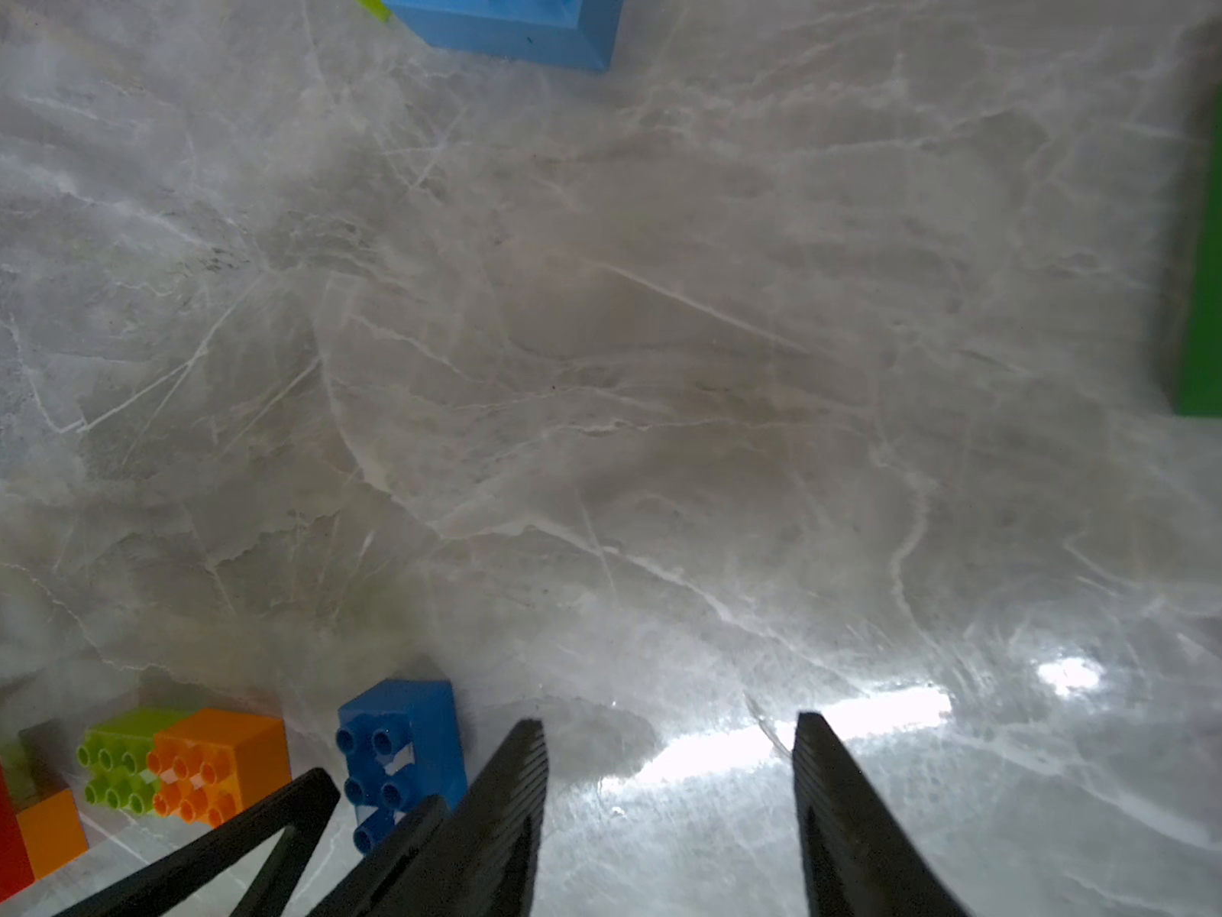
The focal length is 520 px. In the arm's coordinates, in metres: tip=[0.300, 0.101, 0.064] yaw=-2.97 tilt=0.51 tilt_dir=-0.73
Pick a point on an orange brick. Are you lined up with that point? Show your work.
Orange brick: at (218, 759)
Spot straight below the gripper: (723, 631)
Error right in the image ≈ -0.186 m
Error up in the image ≈ -0.064 m
Image right, in the arm's axes = (cos(yaw), sin(yaw)) = (cos(-2.97), sin(-2.97)) = (-0.985, -0.171)
Image up, in the arm's axes = (-sin(yaw), cos(yaw)) = (0.171, -0.985)
Move = error right × image right + error up × image up = -0.186 × (-0.985, -0.171) + (-0.064) × (0.171, -0.985) = (0.172, 0.095) m
Target = tip + move = (0.300, 0.101) + (0.172, 0.095) = (0.472, 0.196) m
Distance to move = √(0.172² + 0.095²) = 0.196 m
Lined up (within 0.02 m)? 0.196 ≥ 0.02, so no
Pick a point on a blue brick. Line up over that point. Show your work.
Blue brick: at (560, 33)
Spot straight below the gripper: (723, 631)
Error right in the image ≈ -0.040 m
Error up in the image ≈ 0.148 m
Image right, in the arm's axes = (cos(yaw), sin(yaw)) = (cos(-2.97), sin(-2.97)) = (-0.985, -0.171)
Image up, in the arm's axes = (-sin(yaw), cos(yaw)) = (0.171, -0.985)
Move = error right × image right + error up × image up = -0.040 × (-0.985, -0.171) + 0.148 × (0.171, -0.985) = (0.065, -0.139) m
Target = tip + move = (0.300, 0.101) + (0.065, -0.139) = (0.365, -0.038) m
Distance to move = √(0.065² + (-0.139)²) = 0.153 m
Already lined up (within 0.02 m)? 0.153 ≥ 0.02, so no
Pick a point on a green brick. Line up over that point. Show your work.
Green brick: at (117, 746)
Spot straight below the gripper: (723, 631)
Error right in the image ≈ -0.250 m
Error up in the image ≈ -0.073 m
Image right, in the arm's axes = (cos(yaw), sin(yaw)) = (cos(-2.97), sin(-2.97)) = (-0.985, -0.171)
Image up, in the arm's axes = (-sin(yaw), cos(yaw)) = (0.171, -0.985)
Move = error right × image right + error up × image up = -0.250 × (-0.985, -0.171) + (-0.073) × (0.171, -0.985) = (0.234, 0.115) m
Target = tip + move = (0.300, 0.101) + (0.234, 0.115) = (0.534, 0.216) m
Distance to move = √(0.234² + 0.115²) = 0.261 m
Already lined up (within 0.02 m)? 0.261 ≥ 0.02, so no
